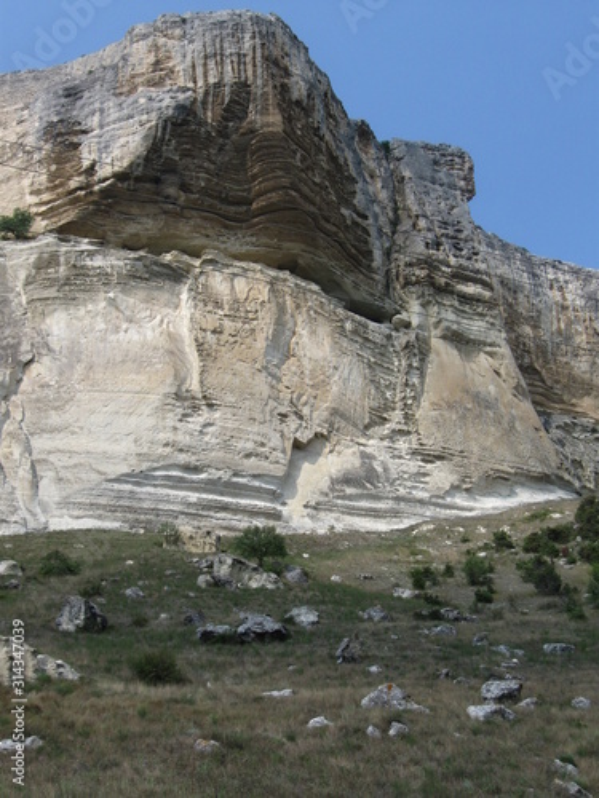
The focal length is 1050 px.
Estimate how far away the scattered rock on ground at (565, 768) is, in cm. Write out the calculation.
Opposite edges: (553, 763), (578, 773)
Physical size ≈ 26.1 cm
Size in the image = √((578 − 553)² + (773 − 763)²) = 27 px
Depth = focal length × physical size / size in the image = 1050 × 26.1 / 27 = 1015.0 cm
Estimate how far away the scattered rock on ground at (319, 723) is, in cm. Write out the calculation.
Opposite edges: (307, 726), (331, 722)
Physical size ≈ 26.3 cm
Size in the image = √((331 − 307)² + (726 − 722)²) = 24 px
Depth = focal length × physical size / size in the image = 1050 × 26.3 / 24 = 1150.6 cm
